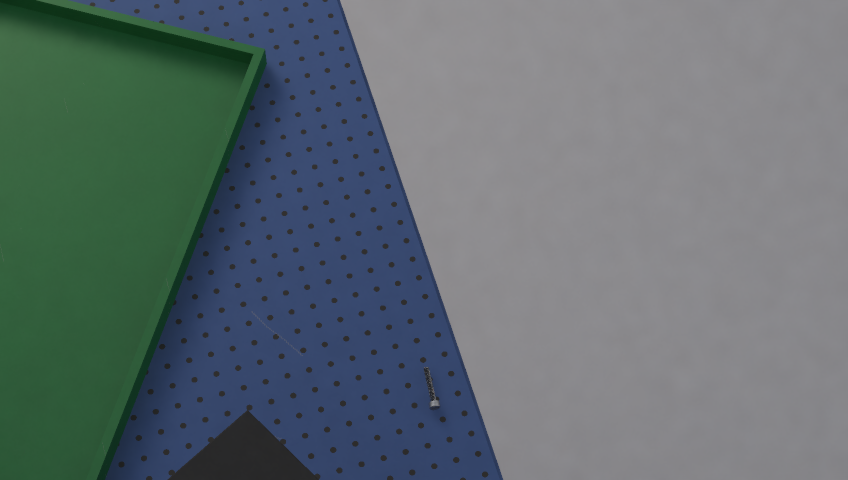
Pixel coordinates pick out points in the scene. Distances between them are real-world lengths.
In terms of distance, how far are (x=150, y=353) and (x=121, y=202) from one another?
9.2 centimetres

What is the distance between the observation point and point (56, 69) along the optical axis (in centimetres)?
113.0

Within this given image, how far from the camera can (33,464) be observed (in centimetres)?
102.0

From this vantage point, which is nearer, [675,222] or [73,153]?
[73,153]

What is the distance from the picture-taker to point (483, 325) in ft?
6.275

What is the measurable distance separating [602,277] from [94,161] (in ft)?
2.971

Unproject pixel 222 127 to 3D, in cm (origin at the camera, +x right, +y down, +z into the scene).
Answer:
(-10.9, -6.1, 111.2)

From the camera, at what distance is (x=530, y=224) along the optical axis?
6.440 ft

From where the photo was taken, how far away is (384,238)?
3.555ft

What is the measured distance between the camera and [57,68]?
3.707 feet

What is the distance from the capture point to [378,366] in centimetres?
104.9

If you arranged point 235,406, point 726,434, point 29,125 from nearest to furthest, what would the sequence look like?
point 235,406
point 29,125
point 726,434

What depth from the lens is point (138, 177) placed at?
1.098 metres

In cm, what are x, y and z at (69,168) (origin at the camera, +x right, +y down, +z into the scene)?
(-18.9, -3.8, 110.0)

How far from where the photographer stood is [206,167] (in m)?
1.100

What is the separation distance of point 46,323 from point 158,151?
0.114 meters

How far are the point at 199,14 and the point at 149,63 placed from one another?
0.043m

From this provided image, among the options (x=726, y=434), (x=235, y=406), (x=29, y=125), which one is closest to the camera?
(x=235, y=406)

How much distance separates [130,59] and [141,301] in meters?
0.149

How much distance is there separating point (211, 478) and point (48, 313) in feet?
0.853

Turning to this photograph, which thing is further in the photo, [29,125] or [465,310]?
[465,310]

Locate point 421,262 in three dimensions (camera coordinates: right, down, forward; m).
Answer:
(-0.001, 0.012, 1.077)

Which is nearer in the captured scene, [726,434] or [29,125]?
[29,125]
